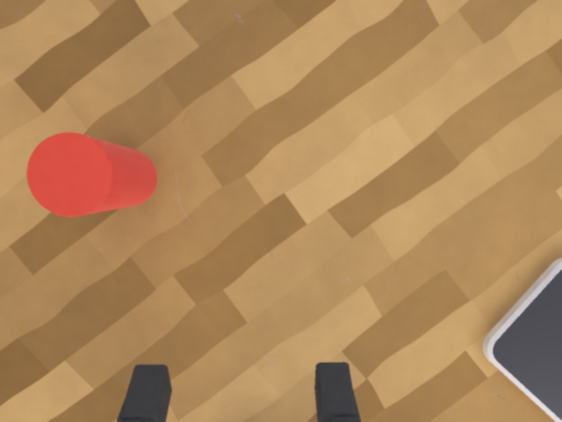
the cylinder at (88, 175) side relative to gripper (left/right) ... Left.
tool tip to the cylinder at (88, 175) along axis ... 2.2 in.
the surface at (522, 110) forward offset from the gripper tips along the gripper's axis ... 5.8 in.
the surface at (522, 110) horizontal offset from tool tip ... 5.5 in right.
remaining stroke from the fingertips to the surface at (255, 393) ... 2.8 in.
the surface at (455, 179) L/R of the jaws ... Right.
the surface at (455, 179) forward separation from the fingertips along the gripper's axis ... 5.1 in.
